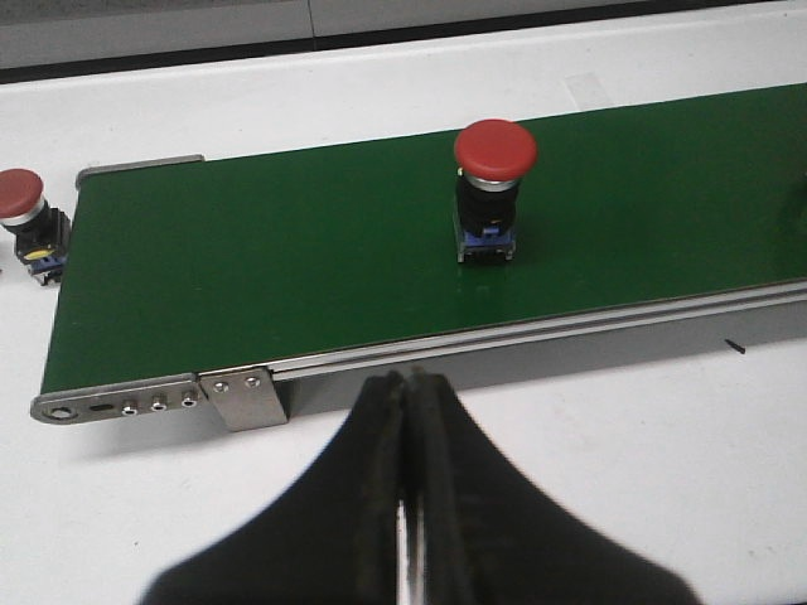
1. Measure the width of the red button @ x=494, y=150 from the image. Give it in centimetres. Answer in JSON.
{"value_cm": 3.8}
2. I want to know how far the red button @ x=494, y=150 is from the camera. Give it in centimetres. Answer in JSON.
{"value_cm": 28.3}
